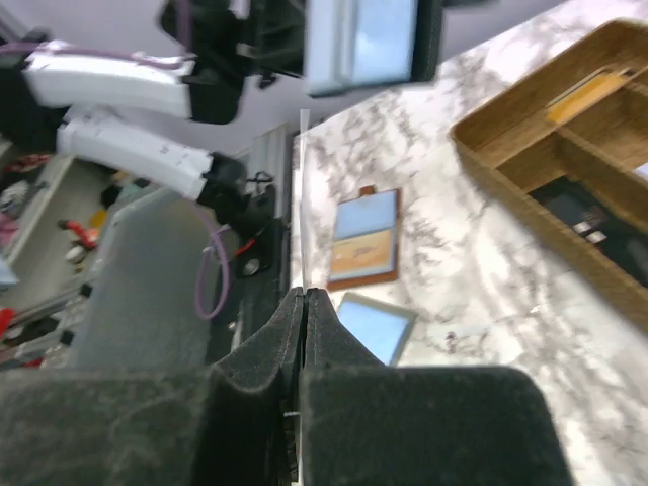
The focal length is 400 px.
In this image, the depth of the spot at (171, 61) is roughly 47.5 centimeters.
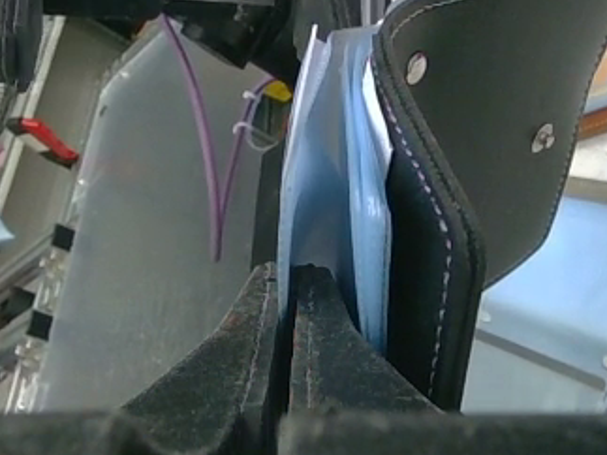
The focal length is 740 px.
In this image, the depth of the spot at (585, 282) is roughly 33.0 centimeters.
